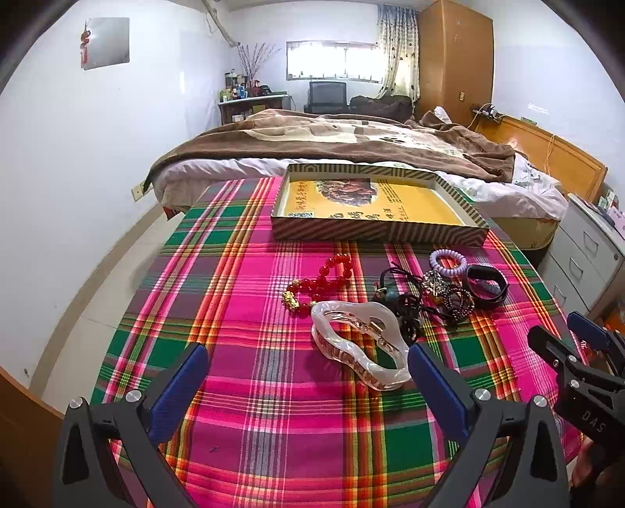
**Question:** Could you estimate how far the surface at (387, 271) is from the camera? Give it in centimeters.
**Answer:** Estimated at 24.3 cm.

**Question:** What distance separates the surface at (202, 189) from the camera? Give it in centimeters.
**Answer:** It's roughly 73.6 cm from the lens.

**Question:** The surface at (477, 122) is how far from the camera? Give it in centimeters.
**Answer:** That's 148.1 cm.

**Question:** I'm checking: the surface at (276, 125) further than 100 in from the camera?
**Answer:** no

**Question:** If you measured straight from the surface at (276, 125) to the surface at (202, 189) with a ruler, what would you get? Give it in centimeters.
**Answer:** Estimated: 63.3 cm.

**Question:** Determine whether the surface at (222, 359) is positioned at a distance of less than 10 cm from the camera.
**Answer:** no

